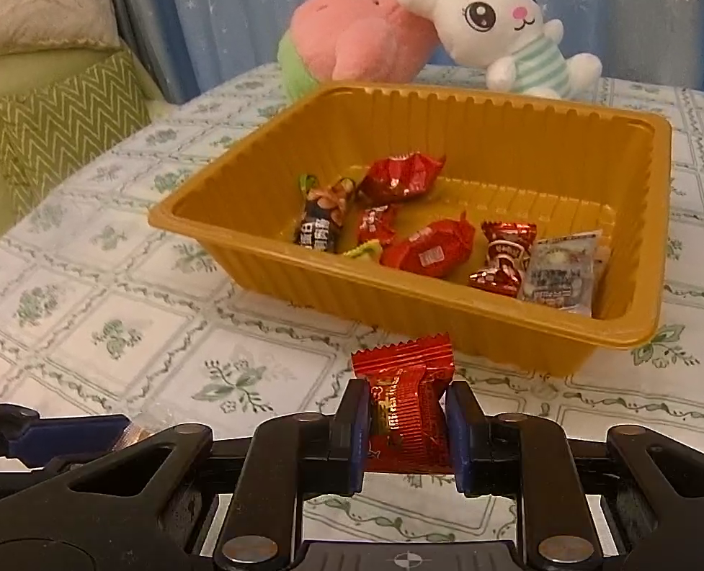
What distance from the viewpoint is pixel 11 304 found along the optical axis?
0.36 metres

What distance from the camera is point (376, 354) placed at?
0.15 metres

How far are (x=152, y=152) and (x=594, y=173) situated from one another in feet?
1.42

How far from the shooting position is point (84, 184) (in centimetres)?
50.0

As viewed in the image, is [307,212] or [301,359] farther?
[307,212]

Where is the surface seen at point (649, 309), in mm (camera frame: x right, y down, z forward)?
(114, 10, 185)

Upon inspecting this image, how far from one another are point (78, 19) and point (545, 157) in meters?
1.28

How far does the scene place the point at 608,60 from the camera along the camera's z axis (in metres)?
0.60

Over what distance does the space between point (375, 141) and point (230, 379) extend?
0.744 feet

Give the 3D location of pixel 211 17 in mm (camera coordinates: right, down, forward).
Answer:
(-353, -638, 1158)

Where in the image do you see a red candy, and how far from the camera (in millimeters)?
[407, 401], 137 millimeters

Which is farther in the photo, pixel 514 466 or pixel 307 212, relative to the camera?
pixel 307 212

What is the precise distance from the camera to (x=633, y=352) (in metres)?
0.25

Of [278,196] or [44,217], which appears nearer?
[278,196]

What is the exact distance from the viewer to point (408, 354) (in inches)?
5.92

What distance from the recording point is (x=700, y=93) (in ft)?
1.69

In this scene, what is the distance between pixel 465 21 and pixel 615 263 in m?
0.27

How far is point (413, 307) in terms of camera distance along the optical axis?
243 millimetres
